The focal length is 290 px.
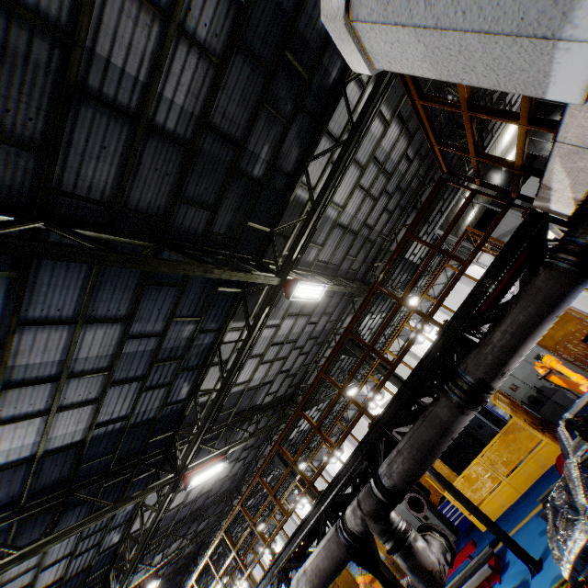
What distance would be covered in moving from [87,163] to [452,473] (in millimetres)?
15966

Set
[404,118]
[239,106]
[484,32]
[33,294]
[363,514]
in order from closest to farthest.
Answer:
[484,32]
[363,514]
[33,294]
[239,106]
[404,118]

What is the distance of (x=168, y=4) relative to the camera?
13.5 ft

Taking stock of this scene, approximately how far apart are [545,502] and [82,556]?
14898 mm

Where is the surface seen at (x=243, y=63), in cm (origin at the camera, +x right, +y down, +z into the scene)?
(-89, -409, 523)

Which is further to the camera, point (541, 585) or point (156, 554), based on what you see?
point (156, 554)

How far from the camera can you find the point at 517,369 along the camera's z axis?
10945 mm

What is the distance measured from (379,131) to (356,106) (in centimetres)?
172

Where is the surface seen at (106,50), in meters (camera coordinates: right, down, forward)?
(-2.51, -3.26, 3.93)

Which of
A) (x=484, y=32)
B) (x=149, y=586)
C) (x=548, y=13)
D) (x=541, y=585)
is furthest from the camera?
(x=149, y=586)

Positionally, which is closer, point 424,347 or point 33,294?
point 33,294

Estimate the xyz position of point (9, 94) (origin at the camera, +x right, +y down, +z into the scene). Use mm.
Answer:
(-3442, -2419, 3559)

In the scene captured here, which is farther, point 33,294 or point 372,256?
point 372,256

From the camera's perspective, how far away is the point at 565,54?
1198mm

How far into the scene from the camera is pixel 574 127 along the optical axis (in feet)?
6.90

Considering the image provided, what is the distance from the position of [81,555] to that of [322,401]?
1206cm

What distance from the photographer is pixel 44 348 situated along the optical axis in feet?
18.1

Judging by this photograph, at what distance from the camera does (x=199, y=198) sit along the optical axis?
6066 mm

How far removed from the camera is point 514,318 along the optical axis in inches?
142

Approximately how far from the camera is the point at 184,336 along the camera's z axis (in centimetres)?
797

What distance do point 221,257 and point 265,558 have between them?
43843 mm

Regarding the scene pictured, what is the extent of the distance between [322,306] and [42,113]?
35.2 ft

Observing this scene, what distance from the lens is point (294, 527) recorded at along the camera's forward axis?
3391 cm
